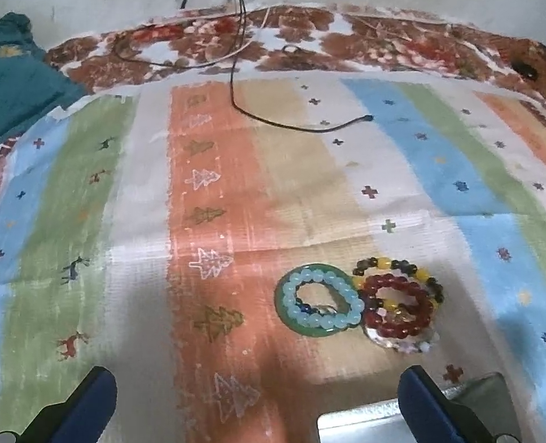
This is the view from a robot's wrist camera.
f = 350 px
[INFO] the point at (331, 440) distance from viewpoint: 8.2 in
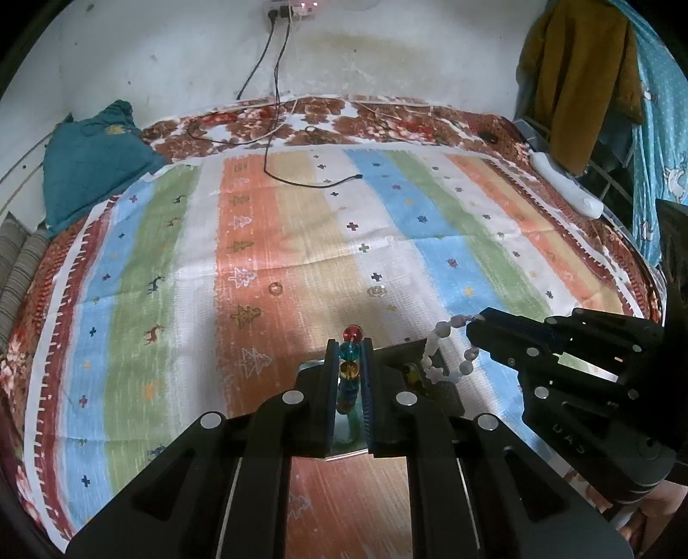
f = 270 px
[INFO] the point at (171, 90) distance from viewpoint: 23.5 in
